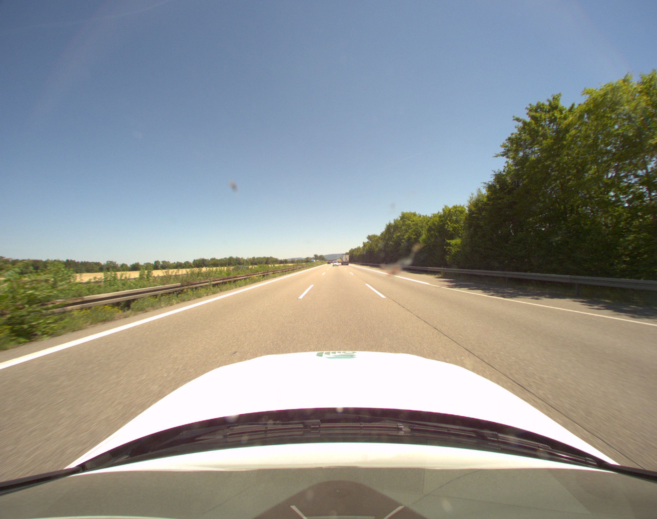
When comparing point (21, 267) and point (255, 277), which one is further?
point (255, 277)

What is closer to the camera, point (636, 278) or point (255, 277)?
point (636, 278)

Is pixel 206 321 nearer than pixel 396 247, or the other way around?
pixel 206 321

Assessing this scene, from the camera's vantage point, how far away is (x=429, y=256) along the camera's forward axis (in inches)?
1161

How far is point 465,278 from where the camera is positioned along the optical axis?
62.3 feet

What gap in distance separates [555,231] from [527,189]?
253cm

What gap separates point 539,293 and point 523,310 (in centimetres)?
460

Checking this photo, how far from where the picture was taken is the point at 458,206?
25.9 metres

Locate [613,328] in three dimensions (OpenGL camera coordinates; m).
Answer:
(5.90, -1.46, -5.18)

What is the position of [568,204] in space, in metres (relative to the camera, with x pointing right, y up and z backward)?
(12.11, 2.69, -12.62)

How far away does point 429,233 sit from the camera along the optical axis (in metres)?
29.1

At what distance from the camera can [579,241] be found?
37.4ft

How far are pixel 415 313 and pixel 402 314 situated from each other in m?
0.36

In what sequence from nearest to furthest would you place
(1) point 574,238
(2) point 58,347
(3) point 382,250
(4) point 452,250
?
(2) point 58,347, (1) point 574,238, (4) point 452,250, (3) point 382,250

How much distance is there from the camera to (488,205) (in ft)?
57.5

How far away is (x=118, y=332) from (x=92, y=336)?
427 mm

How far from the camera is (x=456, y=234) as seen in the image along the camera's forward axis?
1054 inches

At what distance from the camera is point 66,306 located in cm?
607

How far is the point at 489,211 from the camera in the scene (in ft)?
55.8

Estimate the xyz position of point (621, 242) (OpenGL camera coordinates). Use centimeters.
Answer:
(1175, 64, -1000)

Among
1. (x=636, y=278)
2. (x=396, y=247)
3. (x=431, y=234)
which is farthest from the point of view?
(x=396, y=247)

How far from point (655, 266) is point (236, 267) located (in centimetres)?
2244

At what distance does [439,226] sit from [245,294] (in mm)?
22508
